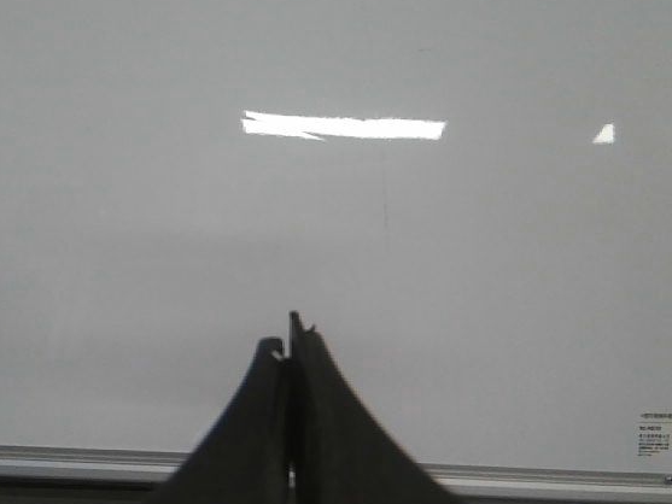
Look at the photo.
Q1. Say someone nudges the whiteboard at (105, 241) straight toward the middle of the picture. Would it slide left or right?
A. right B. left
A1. A.

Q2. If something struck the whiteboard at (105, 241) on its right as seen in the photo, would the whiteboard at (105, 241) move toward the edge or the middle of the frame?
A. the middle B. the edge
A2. B.

